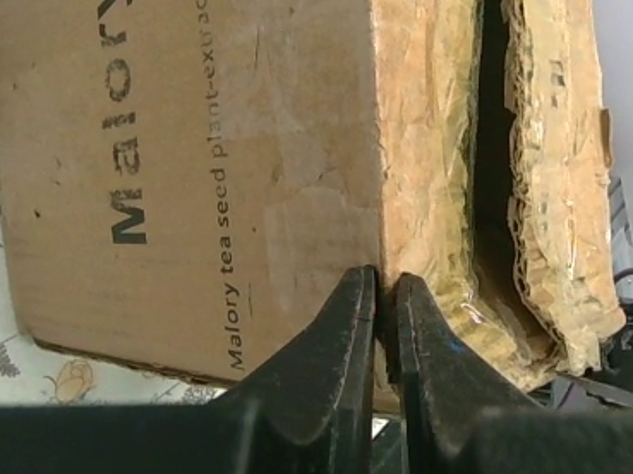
Relative to the jaws, the side-to-side position of the box at column 290, row 54 is 0.021 m left.
The gripper's remaining advance to be level with the box at column 290, row 54 is 0.037 m.
